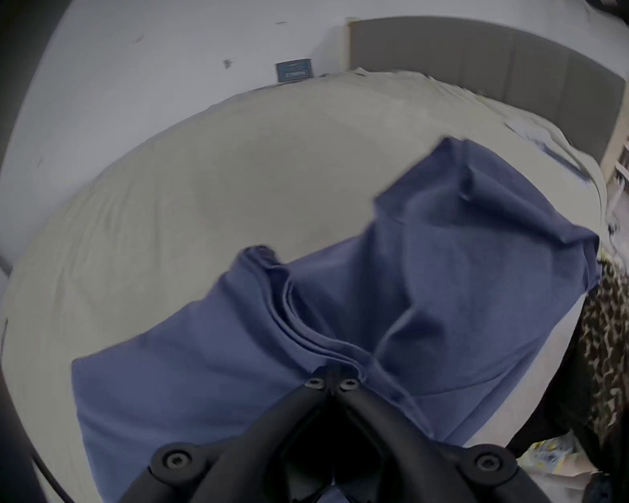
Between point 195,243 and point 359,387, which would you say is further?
point 195,243

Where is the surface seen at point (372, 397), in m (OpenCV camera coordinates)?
(0.020, 0.054, 0.070)

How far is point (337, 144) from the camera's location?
0.301 meters

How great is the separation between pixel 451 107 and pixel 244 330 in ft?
1.991

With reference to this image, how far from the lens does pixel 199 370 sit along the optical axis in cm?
11.8

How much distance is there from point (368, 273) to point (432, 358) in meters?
0.065

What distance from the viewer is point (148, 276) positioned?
186 mm

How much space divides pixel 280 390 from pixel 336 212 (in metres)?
0.155

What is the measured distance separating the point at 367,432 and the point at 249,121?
0.529 metres

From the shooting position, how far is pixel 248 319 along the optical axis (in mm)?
123

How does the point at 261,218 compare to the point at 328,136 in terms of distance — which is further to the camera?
the point at 328,136

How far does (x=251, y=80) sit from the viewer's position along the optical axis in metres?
0.849

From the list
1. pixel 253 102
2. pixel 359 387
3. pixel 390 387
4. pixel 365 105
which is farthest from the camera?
pixel 253 102

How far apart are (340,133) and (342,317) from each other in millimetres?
302

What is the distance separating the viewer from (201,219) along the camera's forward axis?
0.227 m

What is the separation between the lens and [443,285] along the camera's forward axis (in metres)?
0.122

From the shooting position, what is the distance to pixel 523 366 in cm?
9.1

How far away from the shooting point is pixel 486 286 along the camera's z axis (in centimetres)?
11.8

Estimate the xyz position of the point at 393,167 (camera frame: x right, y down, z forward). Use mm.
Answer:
(93, -104, 252)

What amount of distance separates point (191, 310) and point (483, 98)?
31.66 inches

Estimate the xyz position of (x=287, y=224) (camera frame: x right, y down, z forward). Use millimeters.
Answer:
(-24, -25, 204)

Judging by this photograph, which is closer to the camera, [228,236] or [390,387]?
[390,387]

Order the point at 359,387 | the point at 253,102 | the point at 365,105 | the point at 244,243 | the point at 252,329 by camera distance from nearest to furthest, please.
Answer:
1. the point at 359,387
2. the point at 252,329
3. the point at 244,243
4. the point at 365,105
5. the point at 253,102
